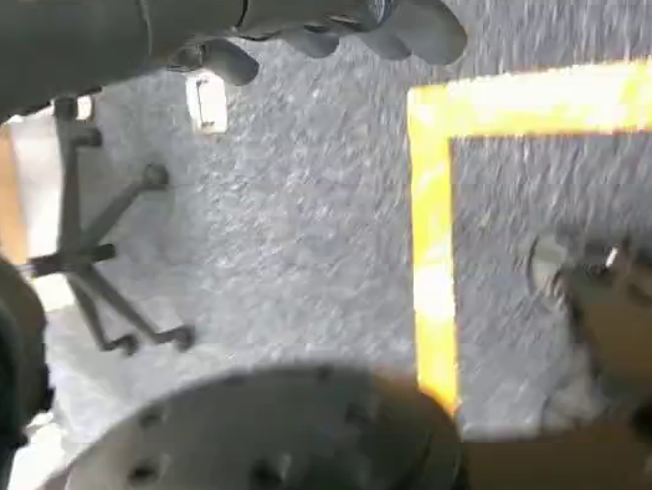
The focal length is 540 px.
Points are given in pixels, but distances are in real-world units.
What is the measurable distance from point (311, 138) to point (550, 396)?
52.3 centimetres

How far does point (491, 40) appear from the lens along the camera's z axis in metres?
0.643

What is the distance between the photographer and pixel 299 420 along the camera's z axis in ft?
0.479

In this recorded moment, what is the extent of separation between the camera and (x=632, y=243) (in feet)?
1.829

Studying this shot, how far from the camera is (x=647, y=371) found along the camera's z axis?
273 mm

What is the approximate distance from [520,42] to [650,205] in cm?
23.2

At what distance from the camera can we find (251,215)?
103.5 cm

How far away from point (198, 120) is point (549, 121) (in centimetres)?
74.8

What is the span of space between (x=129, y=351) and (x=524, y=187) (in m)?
1.218

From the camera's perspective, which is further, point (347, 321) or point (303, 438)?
point (347, 321)

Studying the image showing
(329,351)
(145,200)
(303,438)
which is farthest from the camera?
(145,200)

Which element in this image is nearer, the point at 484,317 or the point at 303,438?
the point at 303,438

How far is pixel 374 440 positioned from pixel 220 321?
1.045 metres

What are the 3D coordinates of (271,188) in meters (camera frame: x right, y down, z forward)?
(-0.100, -0.104, 0.984)

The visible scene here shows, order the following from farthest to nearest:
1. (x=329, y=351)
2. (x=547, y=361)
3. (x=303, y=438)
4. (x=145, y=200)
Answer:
1. (x=145, y=200)
2. (x=329, y=351)
3. (x=547, y=361)
4. (x=303, y=438)

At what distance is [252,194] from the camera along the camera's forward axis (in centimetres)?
102.3

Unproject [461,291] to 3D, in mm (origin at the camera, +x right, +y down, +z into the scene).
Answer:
(180, 62, 722)

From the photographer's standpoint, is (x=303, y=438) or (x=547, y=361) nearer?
(x=303, y=438)

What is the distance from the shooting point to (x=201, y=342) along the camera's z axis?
1.214 m

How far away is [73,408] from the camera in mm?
1908

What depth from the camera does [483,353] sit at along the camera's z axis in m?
0.710

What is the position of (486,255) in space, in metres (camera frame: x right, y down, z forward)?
(0.204, 0.013, 0.689)

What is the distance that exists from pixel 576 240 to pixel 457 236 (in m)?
0.158
